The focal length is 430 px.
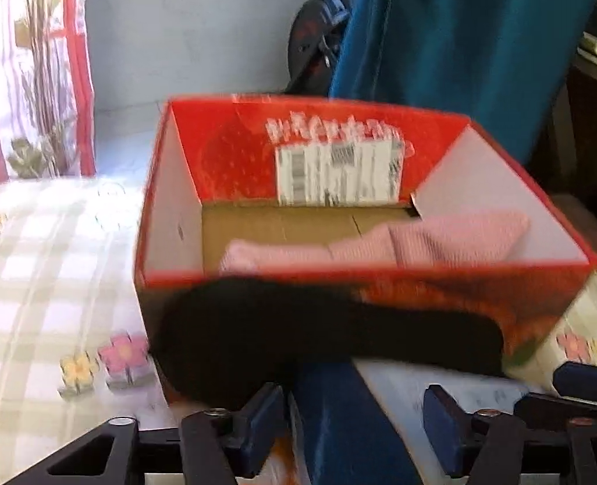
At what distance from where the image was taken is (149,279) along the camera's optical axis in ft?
0.657

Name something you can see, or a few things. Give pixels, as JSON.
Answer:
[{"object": "red box", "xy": [166, 222]}]

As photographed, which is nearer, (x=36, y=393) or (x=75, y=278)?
(x=36, y=393)

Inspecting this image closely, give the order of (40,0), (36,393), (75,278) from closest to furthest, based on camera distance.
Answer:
(36,393), (75,278), (40,0)

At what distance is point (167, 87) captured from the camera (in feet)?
6.161

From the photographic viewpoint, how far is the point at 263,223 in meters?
0.429

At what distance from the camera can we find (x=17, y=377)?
0.905ft

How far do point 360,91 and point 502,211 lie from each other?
229 mm

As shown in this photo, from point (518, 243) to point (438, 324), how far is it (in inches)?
5.71

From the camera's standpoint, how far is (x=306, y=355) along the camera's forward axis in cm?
21.7

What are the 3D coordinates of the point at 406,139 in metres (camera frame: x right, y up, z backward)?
(0.107, 0.106, -0.426)

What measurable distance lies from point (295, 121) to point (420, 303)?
226 mm

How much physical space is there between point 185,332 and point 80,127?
2.839 ft

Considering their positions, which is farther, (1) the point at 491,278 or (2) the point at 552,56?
(2) the point at 552,56

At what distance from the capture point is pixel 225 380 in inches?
8.58

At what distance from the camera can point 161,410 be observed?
0.909 ft

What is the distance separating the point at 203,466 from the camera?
7.3 centimetres

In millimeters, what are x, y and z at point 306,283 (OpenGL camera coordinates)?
(4, -20, -215)
